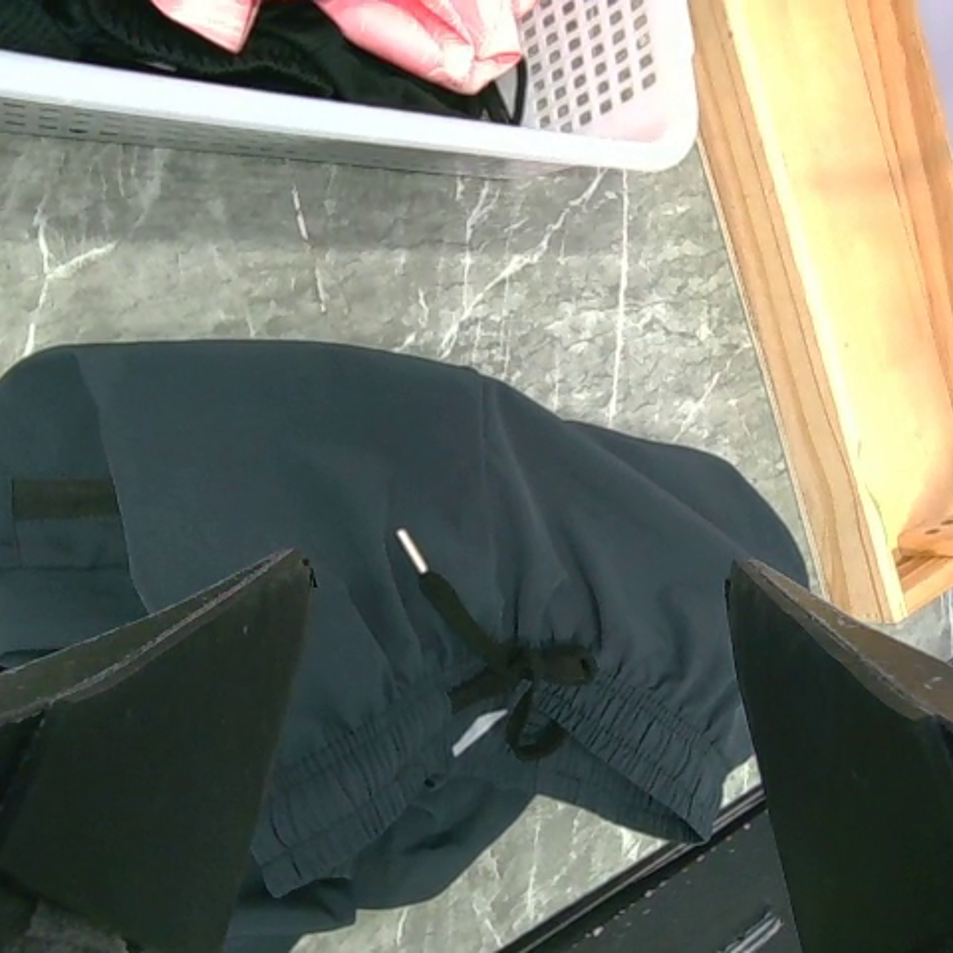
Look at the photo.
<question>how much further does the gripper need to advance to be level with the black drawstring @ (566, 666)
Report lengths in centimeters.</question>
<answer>7.9</answer>
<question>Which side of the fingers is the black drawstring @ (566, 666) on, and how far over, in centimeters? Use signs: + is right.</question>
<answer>1.3</answer>
